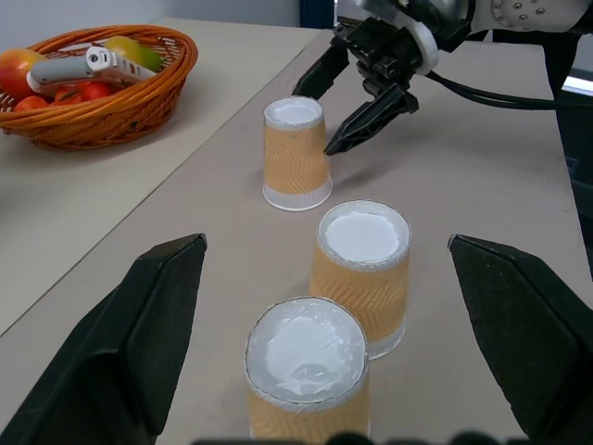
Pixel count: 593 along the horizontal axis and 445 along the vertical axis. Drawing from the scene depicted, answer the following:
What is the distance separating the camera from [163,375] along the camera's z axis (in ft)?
0.23

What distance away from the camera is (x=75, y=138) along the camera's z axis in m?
0.40

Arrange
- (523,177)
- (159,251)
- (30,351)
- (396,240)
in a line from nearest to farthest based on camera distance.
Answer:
(159,251), (396,240), (30,351), (523,177)

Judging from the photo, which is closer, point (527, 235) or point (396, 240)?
point (396, 240)

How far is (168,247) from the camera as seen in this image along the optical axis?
0.09 metres

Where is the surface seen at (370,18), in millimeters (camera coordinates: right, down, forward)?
(61, -173, 306)

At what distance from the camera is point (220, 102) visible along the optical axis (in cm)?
50.3

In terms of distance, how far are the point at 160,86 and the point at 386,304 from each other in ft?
1.11

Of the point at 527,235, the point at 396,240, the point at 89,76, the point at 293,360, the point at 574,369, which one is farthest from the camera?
the point at 89,76

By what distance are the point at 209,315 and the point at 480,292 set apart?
208 millimetres

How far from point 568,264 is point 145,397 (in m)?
0.31

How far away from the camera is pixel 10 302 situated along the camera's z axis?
0.28 metres

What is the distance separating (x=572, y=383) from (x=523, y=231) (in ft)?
0.92

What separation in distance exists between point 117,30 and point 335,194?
1.474ft

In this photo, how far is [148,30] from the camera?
533mm

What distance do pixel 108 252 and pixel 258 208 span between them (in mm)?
134

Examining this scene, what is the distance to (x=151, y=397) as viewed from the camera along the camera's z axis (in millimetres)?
66

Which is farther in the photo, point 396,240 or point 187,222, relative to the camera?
point 187,222

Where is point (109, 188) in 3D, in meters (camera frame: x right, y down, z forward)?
(-0.192, -0.036, 0.372)

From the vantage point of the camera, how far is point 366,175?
36.5 centimetres

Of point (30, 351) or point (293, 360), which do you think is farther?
point (30, 351)

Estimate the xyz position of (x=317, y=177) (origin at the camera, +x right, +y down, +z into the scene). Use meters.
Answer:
(0.018, -0.041, 0.328)

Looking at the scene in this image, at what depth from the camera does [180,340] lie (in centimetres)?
8.0
